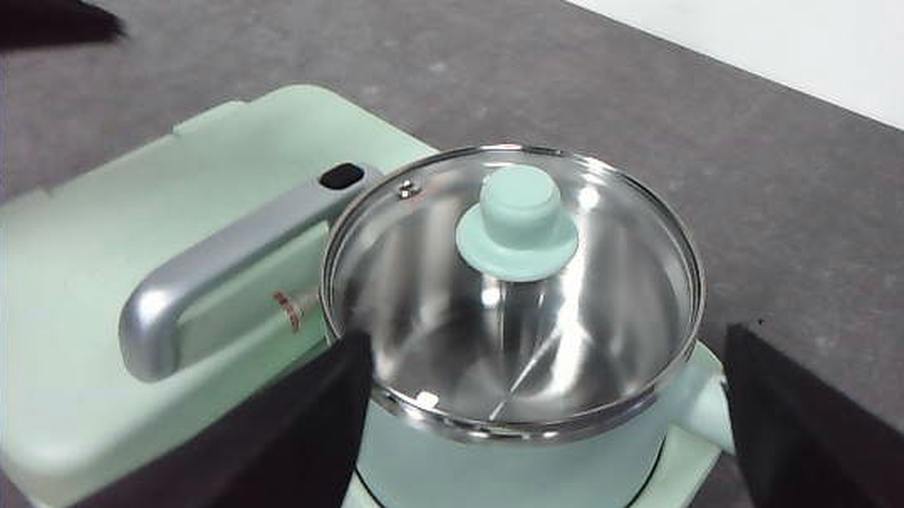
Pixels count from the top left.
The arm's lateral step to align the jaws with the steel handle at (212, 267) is 14.2 cm left.
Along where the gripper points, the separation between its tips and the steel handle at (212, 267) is 18.1 cm.
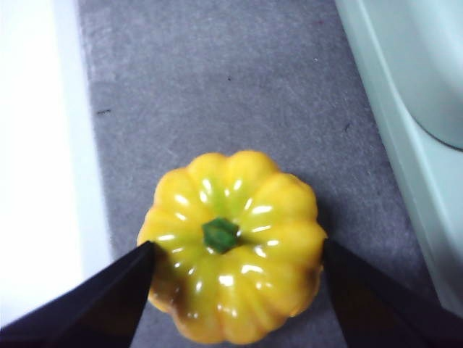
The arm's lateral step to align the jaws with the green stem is 0.7 cm left.
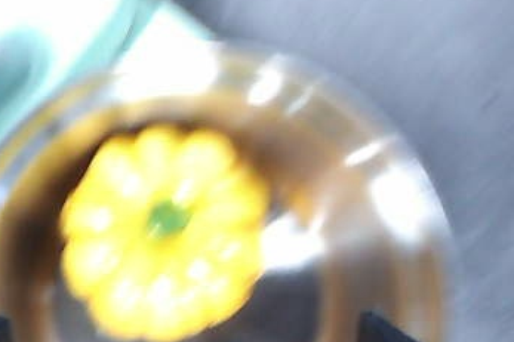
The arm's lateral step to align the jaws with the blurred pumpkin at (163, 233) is 0.7 cm left.
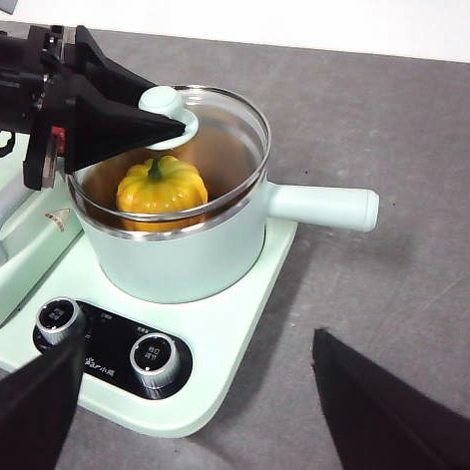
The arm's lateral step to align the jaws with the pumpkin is 3.0 cm left.
